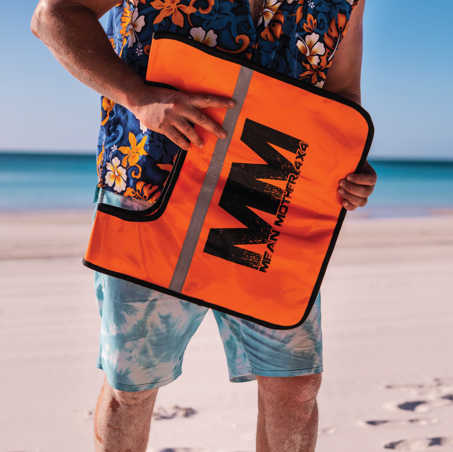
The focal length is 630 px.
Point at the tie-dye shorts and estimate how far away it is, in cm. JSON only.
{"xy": [172, 327], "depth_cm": 118.3}
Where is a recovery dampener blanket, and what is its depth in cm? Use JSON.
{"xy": [240, 193], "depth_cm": 111.3}
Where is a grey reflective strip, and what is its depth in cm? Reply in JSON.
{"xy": [210, 182], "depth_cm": 110.5}
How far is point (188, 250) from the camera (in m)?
1.117
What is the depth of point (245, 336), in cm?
123.0
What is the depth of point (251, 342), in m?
1.224
